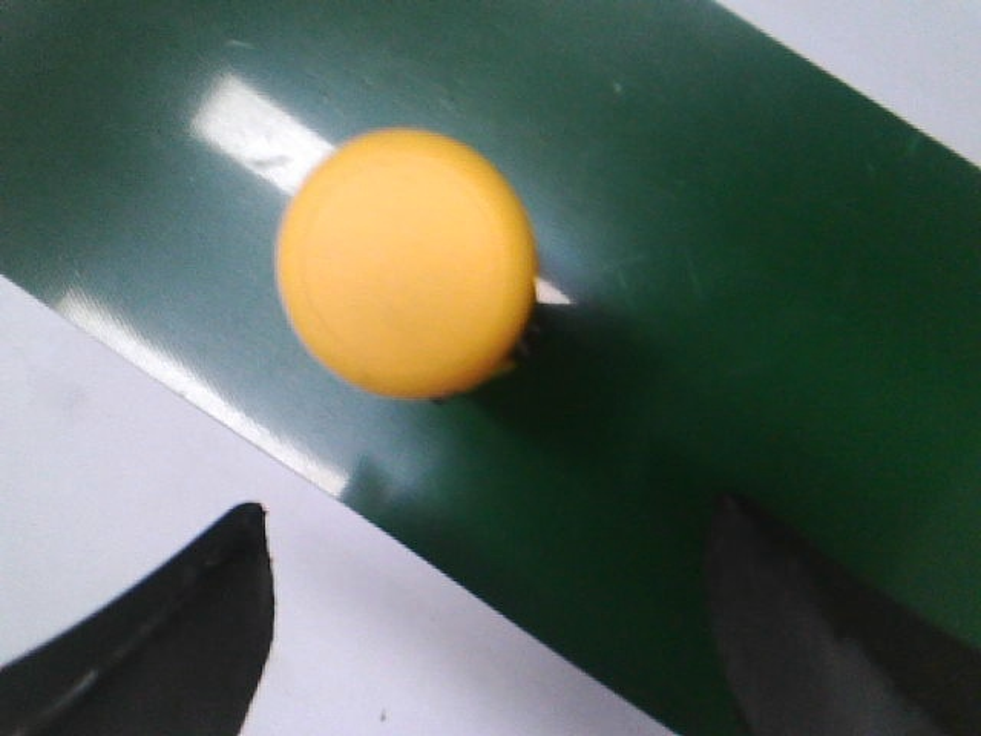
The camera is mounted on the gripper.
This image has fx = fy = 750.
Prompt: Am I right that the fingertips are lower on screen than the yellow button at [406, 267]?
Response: Yes.

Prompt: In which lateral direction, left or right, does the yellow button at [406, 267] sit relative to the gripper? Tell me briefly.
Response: Looks like left.

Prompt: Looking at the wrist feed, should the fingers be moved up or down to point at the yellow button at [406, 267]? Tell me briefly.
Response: Up in the wrist-cam view.

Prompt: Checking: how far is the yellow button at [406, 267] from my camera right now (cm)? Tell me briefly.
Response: Roughly 8.5 centimetres.

